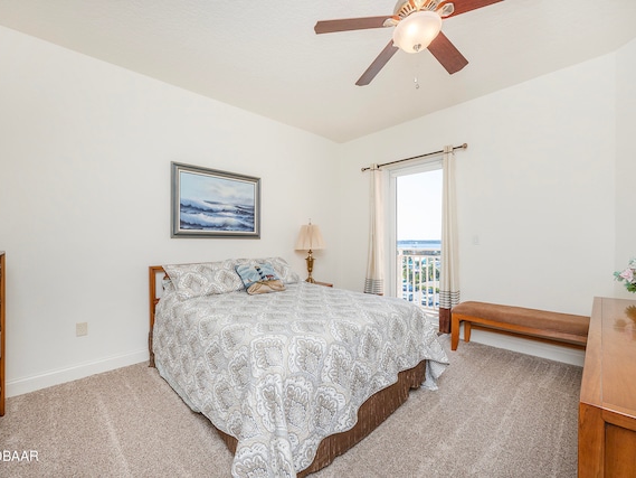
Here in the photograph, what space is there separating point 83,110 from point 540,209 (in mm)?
4456

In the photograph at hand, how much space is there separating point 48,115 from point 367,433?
337cm

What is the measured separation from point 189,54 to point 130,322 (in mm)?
2515

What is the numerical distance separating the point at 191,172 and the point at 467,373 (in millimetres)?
3342

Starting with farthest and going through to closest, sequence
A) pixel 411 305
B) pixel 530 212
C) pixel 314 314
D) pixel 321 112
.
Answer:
pixel 321 112, pixel 530 212, pixel 411 305, pixel 314 314

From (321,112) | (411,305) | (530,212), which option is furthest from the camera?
(321,112)

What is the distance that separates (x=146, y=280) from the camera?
8.90 ft

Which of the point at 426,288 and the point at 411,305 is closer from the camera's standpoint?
the point at 411,305

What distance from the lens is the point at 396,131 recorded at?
162 inches

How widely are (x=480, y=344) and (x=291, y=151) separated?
3432mm

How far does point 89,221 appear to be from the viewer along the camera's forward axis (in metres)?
2.39

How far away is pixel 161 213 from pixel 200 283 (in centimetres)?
91

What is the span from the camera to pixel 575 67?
2.81 metres

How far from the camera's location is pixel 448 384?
2375mm

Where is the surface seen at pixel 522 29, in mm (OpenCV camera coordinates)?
(1587, -1630, 2279)

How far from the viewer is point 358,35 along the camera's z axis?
225 cm

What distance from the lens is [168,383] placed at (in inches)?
88.9

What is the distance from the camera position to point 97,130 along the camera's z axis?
244 cm

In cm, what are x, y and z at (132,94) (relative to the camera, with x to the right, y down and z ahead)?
(-180, -139, 264)

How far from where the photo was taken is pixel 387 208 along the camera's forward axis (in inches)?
170

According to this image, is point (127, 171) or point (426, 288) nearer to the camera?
point (127, 171)

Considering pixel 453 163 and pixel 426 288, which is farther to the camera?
pixel 426 288

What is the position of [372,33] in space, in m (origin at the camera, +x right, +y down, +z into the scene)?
(0.42, -1.61, 2.23)
